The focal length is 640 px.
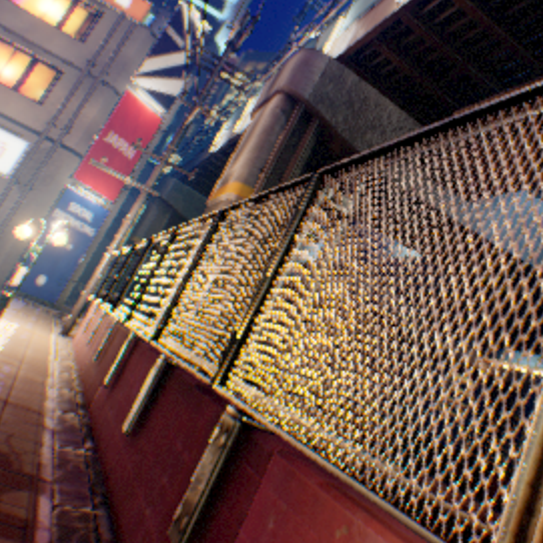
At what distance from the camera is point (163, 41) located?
28.3 meters

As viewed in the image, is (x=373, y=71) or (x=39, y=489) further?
(x=373, y=71)

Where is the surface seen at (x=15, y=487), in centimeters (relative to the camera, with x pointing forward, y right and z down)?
(474, -154, 131)

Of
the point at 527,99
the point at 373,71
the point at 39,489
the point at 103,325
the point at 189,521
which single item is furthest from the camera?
the point at 373,71

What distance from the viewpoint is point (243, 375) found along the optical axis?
123 inches

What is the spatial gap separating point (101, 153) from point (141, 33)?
5.29 m

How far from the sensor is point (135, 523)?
418 centimetres

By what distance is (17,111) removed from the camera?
2643cm

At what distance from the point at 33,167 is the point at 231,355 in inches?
999

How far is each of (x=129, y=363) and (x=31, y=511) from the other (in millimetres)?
3018

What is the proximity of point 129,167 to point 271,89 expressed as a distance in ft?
40.1

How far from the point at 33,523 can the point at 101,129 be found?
25.1 m

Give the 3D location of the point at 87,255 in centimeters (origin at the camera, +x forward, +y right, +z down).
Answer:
(2954, -740, -97)

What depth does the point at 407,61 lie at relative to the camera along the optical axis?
614 inches

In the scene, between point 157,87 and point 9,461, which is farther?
point 157,87

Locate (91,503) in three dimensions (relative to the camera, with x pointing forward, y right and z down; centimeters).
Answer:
(483, -111, 148)

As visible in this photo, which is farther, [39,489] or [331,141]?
[331,141]

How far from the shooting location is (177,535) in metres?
3.13

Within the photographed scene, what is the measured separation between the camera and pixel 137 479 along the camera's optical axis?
4647 millimetres

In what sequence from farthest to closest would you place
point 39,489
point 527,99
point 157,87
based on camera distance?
1. point 157,87
2. point 39,489
3. point 527,99

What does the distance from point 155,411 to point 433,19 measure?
11.8m

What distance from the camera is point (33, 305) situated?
25007mm

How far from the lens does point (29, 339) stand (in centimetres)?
1367
